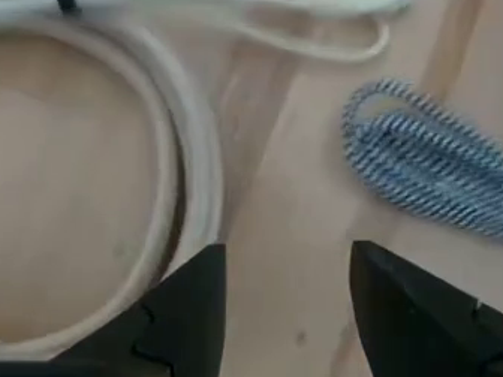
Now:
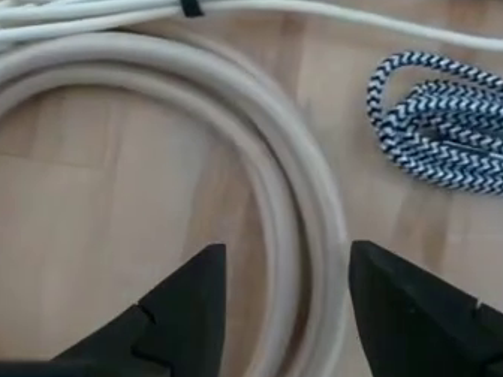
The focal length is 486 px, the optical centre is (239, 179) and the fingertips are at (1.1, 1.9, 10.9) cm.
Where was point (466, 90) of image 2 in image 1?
[423, 122]
